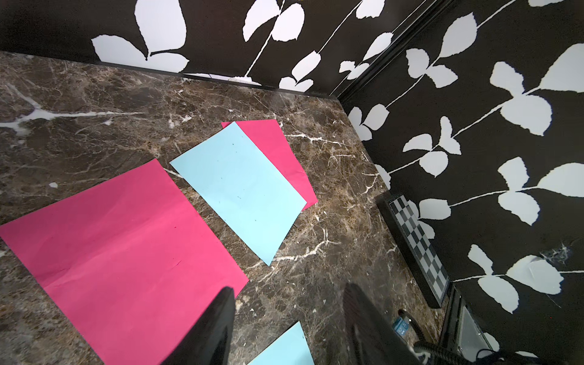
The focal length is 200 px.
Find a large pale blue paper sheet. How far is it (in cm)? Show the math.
Location: (226, 168)
Opposite edges: (202, 142), (287, 232)
Size in the image = sqrt((287 - 202)**2 + (232 - 142)**2) = 124 px
Actual size ~ 21.0 cm
Depth = focal length * actual size / size in the image = 200 * 21.0 / 124 = 33.9 cm
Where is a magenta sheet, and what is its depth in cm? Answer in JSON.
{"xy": [120, 250], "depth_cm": 22.7}
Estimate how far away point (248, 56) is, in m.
0.459
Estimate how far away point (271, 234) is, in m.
0.352
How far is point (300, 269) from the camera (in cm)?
35.8
